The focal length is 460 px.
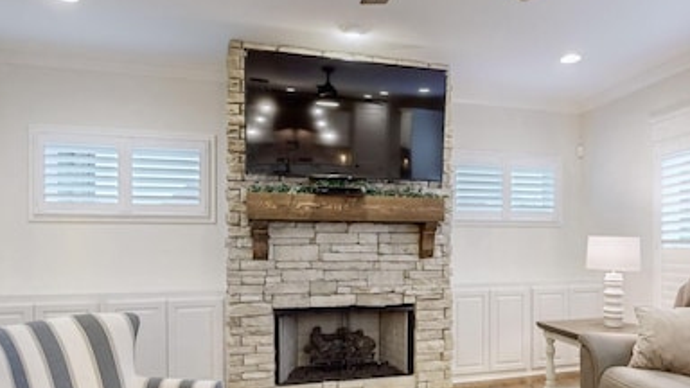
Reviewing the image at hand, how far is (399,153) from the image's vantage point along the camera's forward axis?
3602mm

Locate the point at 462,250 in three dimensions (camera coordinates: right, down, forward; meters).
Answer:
(1.16, 0.56, 4.34)

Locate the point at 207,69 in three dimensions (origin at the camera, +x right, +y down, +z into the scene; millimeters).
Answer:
(-1077, -990, 4062)

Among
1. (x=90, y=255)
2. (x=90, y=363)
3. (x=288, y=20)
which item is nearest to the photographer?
(x=90, y=363)

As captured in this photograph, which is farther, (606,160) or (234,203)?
(606,160)

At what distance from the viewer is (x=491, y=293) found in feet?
13.1

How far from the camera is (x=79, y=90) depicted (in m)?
4.00

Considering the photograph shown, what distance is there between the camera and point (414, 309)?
12.1 feet

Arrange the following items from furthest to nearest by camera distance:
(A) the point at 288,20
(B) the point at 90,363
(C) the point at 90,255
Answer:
(C) the point at 90,255 > (A) the point at 288,20 > (B) the point at 90,363

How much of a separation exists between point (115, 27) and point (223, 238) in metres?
1.66

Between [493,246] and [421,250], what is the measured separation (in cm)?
107

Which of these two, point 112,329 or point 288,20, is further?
point 288,20

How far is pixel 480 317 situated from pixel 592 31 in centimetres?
243

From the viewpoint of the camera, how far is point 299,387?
138 inches

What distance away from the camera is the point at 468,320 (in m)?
3.95

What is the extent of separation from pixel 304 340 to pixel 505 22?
2840 millimetres

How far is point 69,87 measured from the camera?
13.1 ft

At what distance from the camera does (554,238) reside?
447 centimetres

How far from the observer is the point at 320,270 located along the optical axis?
11.8ft

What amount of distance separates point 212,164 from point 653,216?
12.2 feet

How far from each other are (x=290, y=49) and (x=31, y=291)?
8.73ft

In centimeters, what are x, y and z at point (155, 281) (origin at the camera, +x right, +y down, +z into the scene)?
(-150, 72, 389)

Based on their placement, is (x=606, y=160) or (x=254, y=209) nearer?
(x=254, y=209)
